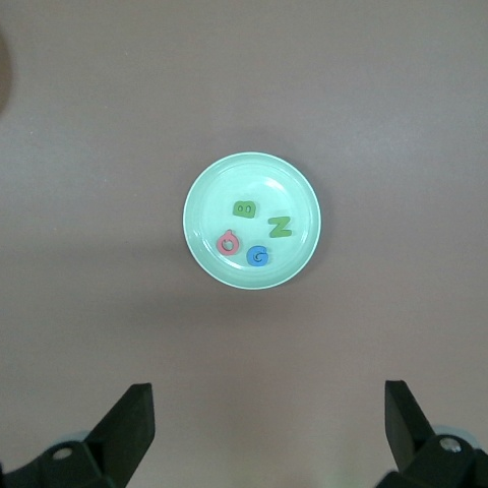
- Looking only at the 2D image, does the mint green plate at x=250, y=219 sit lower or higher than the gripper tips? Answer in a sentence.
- In the 2D image, the mint green plate at x=250, y=219 appears higher than the gripper tips.
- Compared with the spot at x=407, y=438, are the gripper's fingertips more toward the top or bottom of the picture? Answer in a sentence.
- The gripper's fingertips are nearer the top of the picture than the spot at x=407, y=438.
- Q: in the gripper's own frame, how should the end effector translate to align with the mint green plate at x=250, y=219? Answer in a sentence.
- In the plane normal to the approach direction, the tool must move to align with the mint green plate by 0.051 m to the left and 0.050 m up.
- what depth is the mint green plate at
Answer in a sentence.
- The z-distance from the camera to the mint green plate is 0.589 m.
